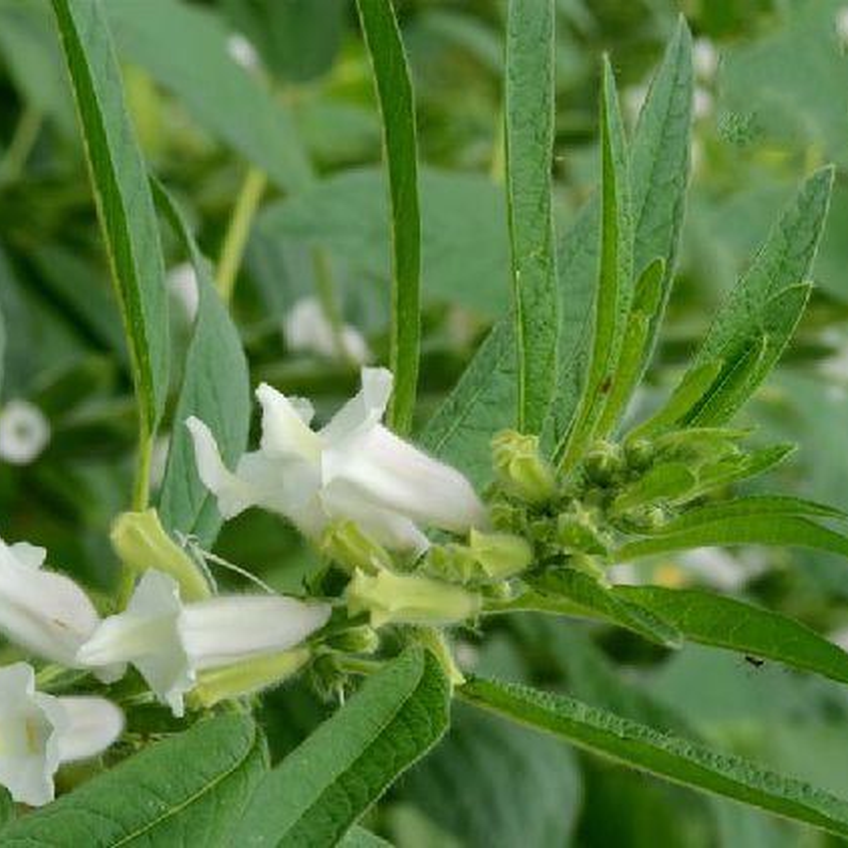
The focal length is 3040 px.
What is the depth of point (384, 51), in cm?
35.5
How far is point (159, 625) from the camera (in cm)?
32.7
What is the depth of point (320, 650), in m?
0.34
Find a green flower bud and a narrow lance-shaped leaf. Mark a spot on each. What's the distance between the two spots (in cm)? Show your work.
Green flower bud: pixel (408, 599), depth ~ 32.8 cm
Narrow lance-shaped leaf: pixel (609, 280), depth ~ 34.6 cm
Gap in the image plane ~ 4.3 cm
Depth gap = 34.6 - 32.8 = 1.8 cm
Distance = sqrt(gap in the image plane**2 + depth gap**2) = sqrt(4.3**2 + 1.8**2) = 4.7 cm
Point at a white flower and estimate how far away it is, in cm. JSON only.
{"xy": [340, 471], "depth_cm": 33.1}
